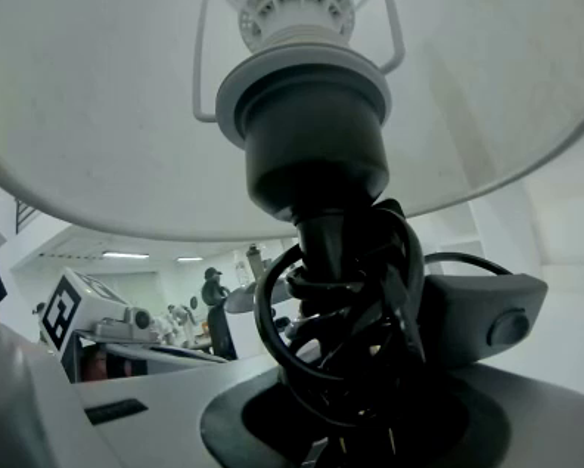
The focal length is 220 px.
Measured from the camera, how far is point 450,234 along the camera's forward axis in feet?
2.368

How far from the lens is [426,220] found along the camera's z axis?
75.2 cm

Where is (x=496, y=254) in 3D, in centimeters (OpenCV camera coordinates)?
(56.2, 6.7, 45.2)

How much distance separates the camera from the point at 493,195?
0.470 m

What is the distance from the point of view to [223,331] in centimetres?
121.7

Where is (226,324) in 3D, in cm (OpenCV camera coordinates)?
(-37.2, 48.4, 122.2)

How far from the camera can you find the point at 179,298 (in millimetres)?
4048

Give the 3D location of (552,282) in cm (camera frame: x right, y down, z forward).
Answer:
(77.0, 17.0, 37.5)

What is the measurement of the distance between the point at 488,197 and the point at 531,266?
0.278 metres

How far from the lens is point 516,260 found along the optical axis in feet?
1.439

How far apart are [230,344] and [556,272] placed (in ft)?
4.789

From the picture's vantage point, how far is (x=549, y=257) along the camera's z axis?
393 millimetres

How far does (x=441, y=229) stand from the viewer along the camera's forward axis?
733 millimetres

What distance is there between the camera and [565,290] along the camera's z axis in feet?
1.043
